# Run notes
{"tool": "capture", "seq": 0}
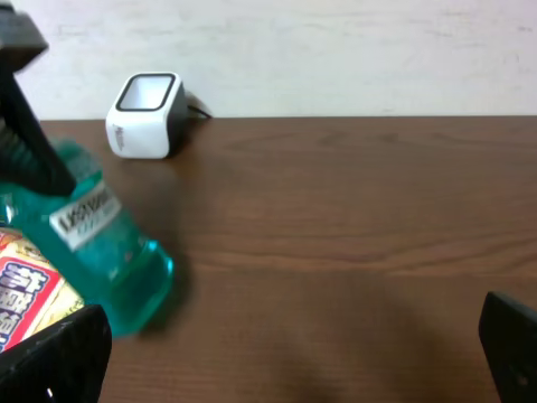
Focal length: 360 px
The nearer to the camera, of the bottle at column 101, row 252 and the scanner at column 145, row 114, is the bottle.
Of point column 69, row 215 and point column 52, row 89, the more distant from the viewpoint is point column 52, row 89.
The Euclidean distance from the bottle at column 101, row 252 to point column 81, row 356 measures 16.7 cm.
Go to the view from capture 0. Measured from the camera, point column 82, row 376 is 8.4 cm away.
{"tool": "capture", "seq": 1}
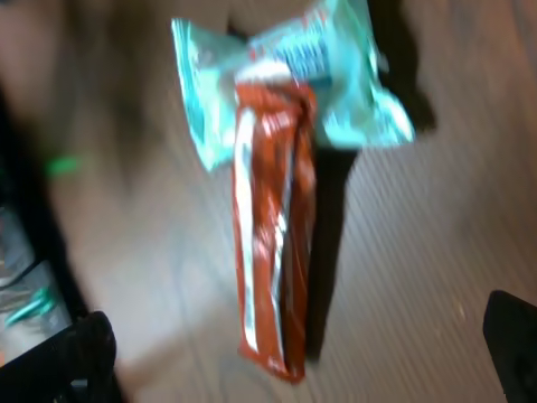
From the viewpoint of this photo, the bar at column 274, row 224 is 18.4 cm away.
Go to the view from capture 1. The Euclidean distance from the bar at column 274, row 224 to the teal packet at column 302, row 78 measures 7.1 cm.
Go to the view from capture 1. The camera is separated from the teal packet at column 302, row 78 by 15.9 cm.
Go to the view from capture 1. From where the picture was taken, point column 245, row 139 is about 18.0 cm away.
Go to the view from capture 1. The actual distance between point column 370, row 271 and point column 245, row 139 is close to 9.7 cm.
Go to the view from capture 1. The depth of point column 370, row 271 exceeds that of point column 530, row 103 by 5.3 cm.
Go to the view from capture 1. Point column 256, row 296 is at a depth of 20.1 cm.
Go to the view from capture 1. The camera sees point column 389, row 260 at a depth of 18.7 cm.
